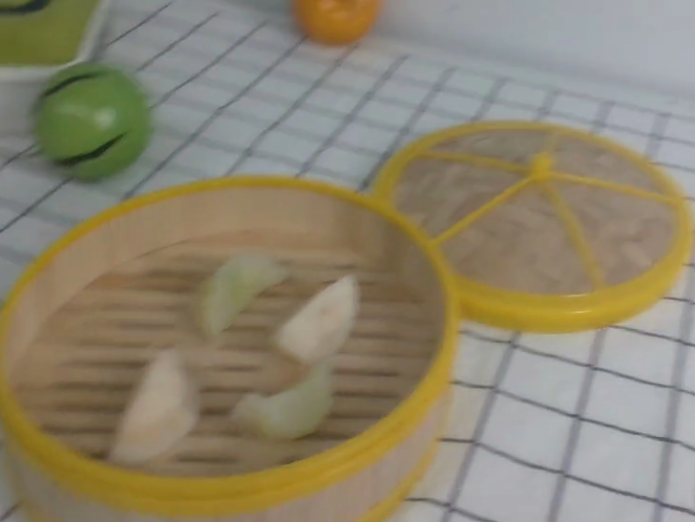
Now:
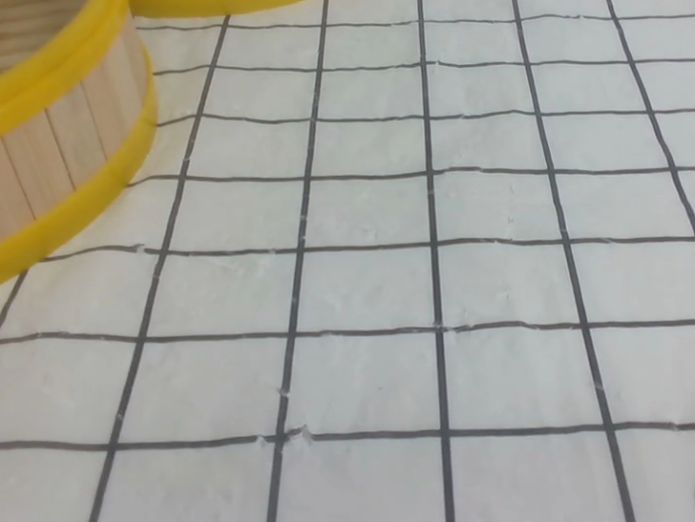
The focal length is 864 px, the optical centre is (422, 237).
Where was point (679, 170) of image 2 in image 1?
out of view
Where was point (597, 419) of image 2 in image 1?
out of view
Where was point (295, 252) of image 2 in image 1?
out of view
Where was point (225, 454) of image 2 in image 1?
out of view
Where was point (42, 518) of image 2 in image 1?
out of view
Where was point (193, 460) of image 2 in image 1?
out of view
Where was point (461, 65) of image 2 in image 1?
out of view
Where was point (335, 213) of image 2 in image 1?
out of view
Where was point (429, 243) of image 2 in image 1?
out of view
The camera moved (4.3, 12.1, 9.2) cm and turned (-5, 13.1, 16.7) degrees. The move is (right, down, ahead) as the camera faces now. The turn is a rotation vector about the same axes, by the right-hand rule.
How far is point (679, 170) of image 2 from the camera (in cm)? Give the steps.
In image 1: out of view, so can't triangulate
Depth ≈ 33.7 cm
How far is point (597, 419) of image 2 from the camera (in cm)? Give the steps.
In image 1: out of view, so can't triangulate
Depth ≈ 25.3 cm
